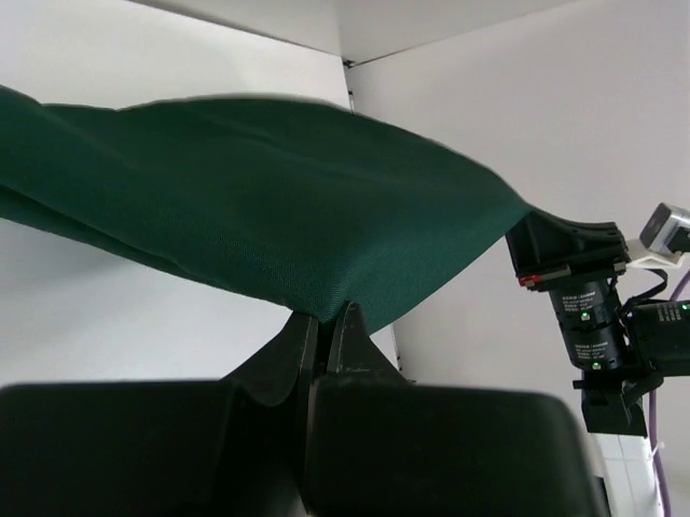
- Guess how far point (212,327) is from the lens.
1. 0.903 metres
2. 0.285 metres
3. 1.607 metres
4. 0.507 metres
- 4.
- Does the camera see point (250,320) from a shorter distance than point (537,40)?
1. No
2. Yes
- 2.
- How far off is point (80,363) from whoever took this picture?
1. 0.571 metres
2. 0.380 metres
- 2.
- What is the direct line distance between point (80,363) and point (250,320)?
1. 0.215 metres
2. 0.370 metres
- 1.
